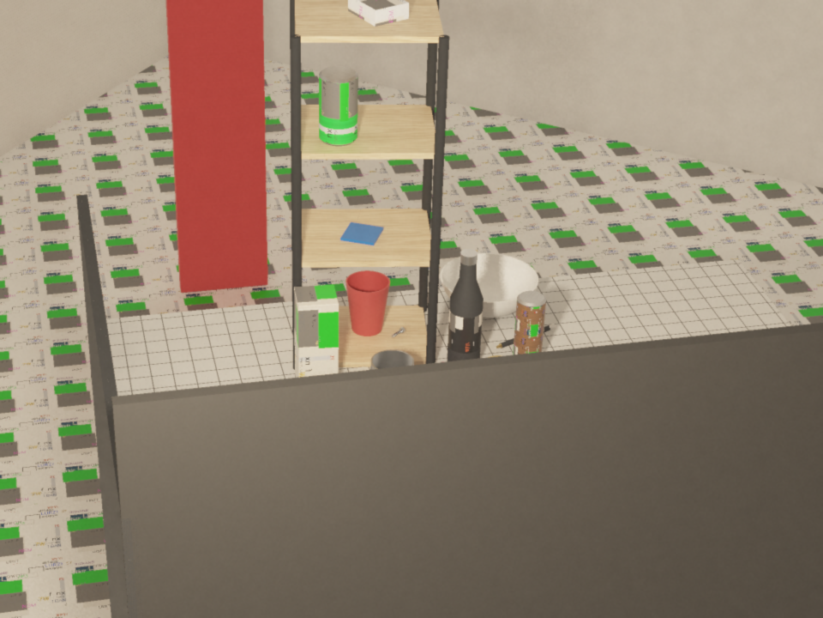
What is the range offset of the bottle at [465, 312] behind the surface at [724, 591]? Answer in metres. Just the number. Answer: 0.40
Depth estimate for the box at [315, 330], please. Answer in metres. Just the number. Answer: 2.88
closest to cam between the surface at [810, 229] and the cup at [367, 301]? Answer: cup at [367, 301]
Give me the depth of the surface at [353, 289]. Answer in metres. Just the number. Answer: 3.07
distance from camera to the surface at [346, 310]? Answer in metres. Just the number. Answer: 3.21
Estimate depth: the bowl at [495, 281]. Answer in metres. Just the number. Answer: 3.30
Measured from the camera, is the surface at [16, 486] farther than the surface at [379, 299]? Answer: yes
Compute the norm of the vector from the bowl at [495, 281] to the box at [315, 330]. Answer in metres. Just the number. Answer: 0.54
